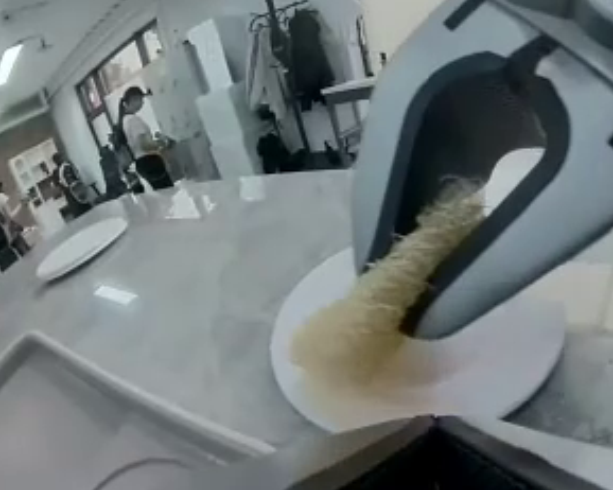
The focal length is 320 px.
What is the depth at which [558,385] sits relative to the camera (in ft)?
0.315

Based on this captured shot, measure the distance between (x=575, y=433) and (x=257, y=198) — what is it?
0.405 meters

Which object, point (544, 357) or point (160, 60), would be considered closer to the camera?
point (544, 357)

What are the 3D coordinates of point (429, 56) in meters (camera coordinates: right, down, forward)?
(0.042, -0.074, 0.107)

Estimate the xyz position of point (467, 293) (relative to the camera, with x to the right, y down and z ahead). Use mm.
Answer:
(54, 17, 98)

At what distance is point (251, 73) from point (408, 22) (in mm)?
1397

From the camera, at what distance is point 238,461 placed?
106mm

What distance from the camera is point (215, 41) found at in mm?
2852

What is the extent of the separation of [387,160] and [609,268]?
152mm

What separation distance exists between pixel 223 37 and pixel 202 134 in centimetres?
96.4

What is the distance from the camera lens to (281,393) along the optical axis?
0.500 ft

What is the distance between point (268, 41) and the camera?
2.441 meters

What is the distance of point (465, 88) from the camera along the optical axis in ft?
0.340

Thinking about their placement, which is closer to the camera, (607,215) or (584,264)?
(607,215)

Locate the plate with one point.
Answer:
[497,359]

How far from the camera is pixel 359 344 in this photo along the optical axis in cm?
11.2

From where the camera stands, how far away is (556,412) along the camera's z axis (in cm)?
8.8

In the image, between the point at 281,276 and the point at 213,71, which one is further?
the point at 213,71
